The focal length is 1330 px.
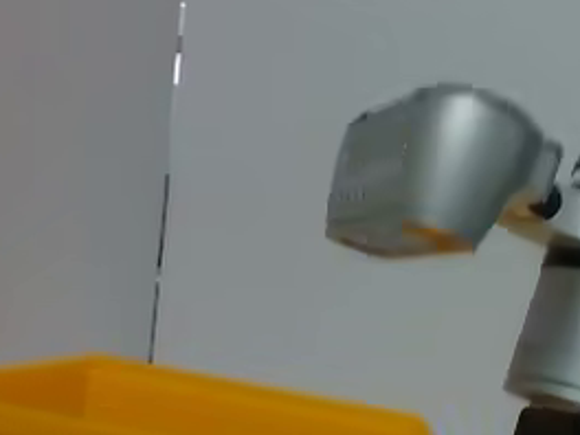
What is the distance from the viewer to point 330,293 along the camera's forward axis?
0.906 m

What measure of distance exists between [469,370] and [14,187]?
31.5 cm

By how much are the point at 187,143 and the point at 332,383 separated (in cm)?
19.4

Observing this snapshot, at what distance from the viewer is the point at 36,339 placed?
0.813m

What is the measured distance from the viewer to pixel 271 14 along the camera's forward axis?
91.7cm

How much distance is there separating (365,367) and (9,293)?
0.248 metres

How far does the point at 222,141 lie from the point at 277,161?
0.138ft

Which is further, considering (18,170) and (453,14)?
(453,14)

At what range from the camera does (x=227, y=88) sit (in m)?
0.927

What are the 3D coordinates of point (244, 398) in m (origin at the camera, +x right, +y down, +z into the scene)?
(-0.021, 0.083, 0.610)

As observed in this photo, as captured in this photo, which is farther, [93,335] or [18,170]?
[93,335]

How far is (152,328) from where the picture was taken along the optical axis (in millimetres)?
945

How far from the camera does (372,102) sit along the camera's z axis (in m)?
0.895

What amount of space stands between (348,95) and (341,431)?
36.2 cm

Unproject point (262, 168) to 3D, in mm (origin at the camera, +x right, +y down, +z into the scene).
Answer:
(-19, -34, 920)

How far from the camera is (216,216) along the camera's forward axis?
0.931m

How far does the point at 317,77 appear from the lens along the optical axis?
2.976 feet

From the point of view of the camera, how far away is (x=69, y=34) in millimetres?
815

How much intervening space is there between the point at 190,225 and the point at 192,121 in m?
0.071

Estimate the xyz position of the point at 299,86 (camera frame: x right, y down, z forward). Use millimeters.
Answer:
(7, -88, 911)
